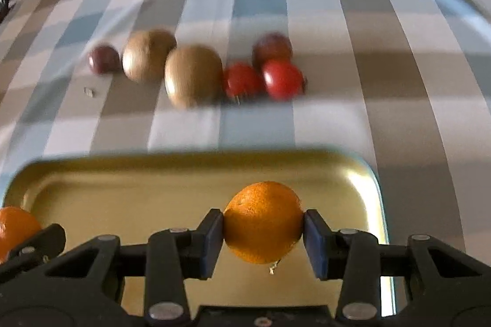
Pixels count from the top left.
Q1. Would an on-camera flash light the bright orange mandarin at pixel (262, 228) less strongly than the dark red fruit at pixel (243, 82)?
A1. no

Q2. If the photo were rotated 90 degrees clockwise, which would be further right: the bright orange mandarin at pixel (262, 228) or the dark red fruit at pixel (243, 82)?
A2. the dark red fruit

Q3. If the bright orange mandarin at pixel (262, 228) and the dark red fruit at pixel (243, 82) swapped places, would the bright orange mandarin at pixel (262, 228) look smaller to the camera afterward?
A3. yes

